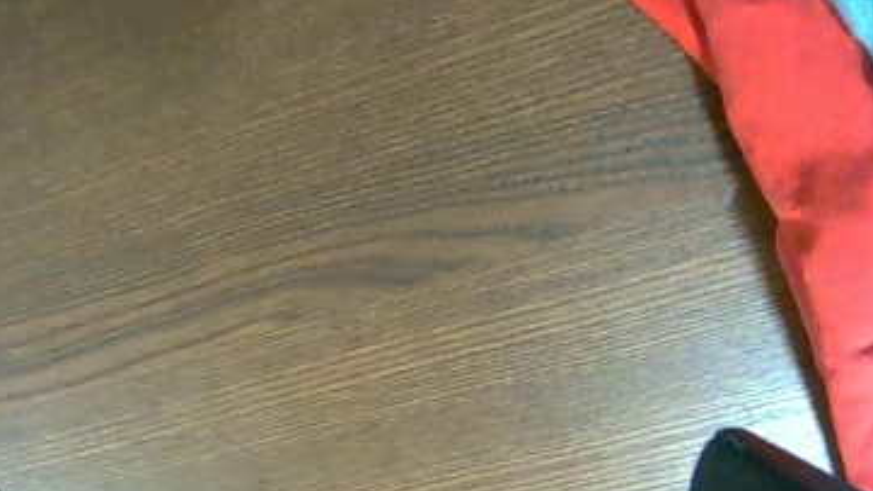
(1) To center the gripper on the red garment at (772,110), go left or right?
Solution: Right, no doubt.
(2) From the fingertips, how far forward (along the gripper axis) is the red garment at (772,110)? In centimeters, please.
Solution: Estimated 14.2 cm.
